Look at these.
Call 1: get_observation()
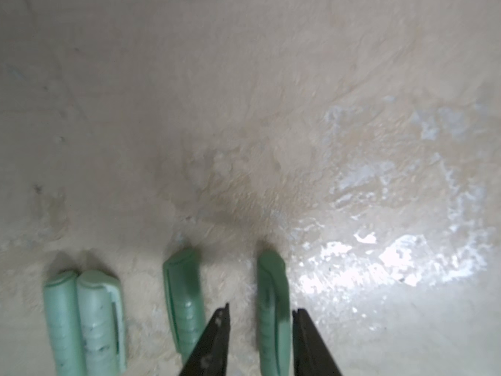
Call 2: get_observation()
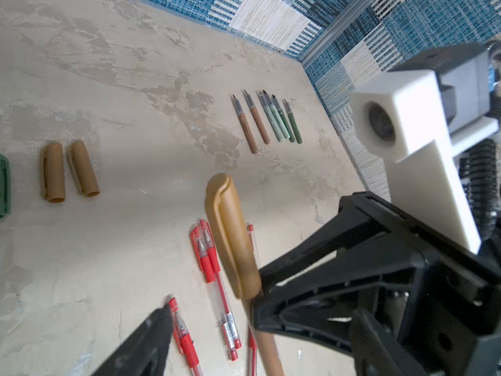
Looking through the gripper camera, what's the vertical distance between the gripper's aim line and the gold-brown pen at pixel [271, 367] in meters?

down: 0.062

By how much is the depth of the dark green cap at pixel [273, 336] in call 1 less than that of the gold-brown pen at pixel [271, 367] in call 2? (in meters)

0.030

